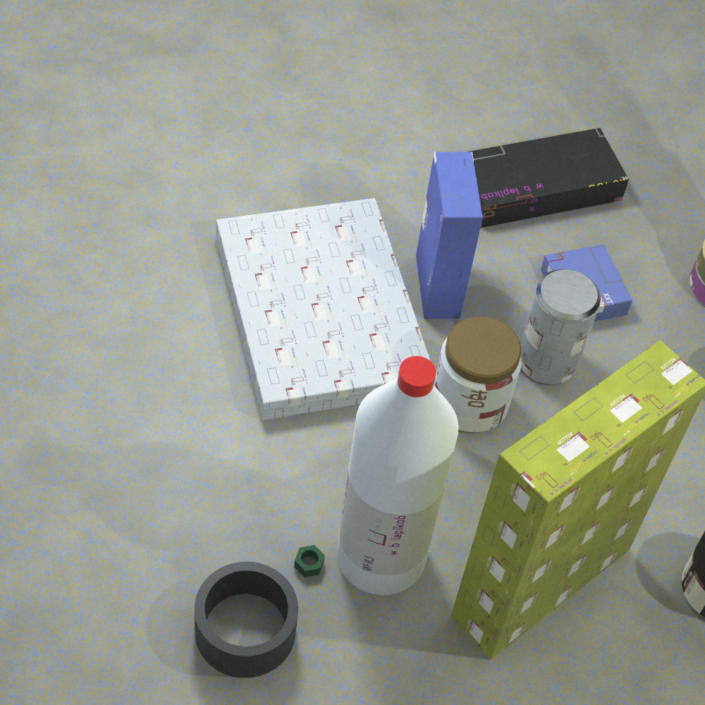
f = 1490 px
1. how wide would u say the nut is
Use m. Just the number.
0.03
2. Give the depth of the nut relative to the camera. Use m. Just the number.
1.44
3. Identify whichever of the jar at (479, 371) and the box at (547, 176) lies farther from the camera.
box
